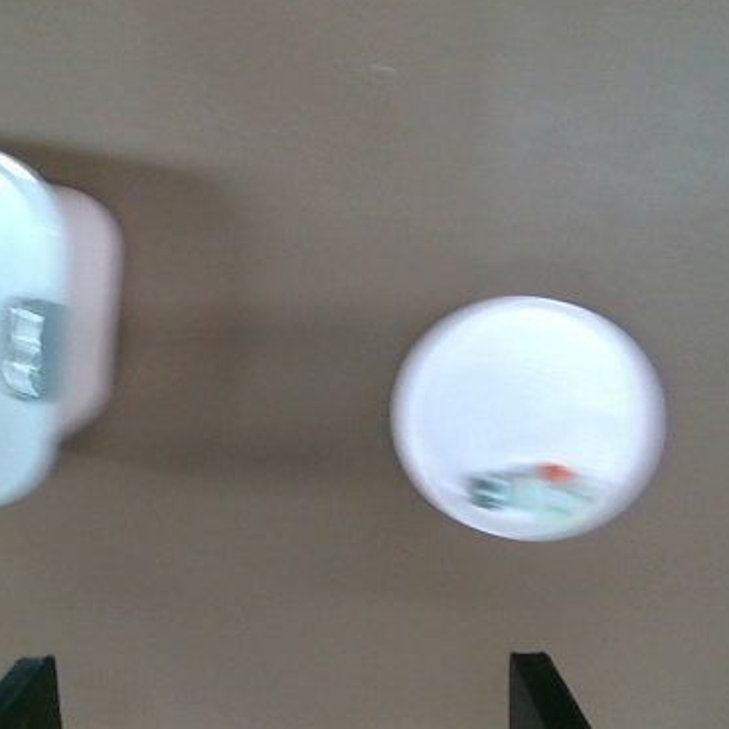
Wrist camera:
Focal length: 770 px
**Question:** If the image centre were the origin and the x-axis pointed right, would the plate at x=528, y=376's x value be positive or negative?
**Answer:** positive

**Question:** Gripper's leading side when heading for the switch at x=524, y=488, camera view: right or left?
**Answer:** right

